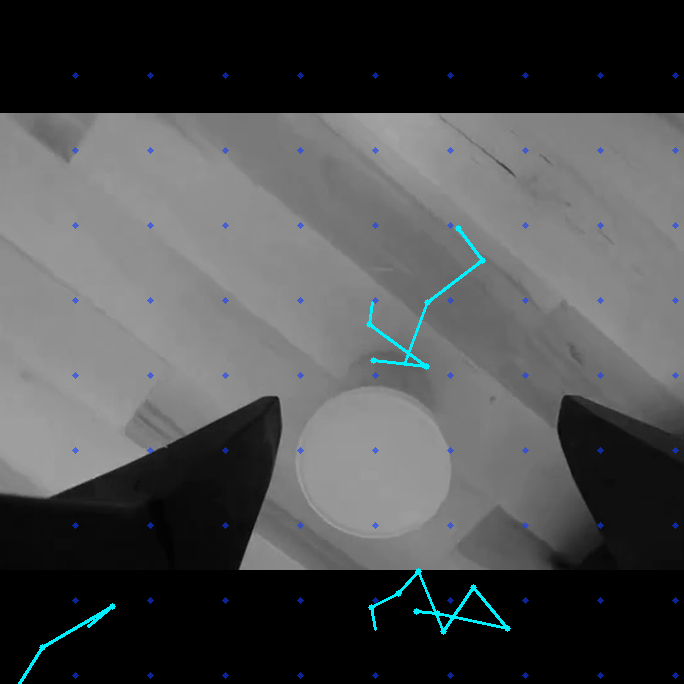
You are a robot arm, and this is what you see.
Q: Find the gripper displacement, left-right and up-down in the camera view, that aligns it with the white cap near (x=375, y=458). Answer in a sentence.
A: The end effector points straight at the white cap near (x=375, y=458) after shifting 1.3cm to the left and 1.5cm down.
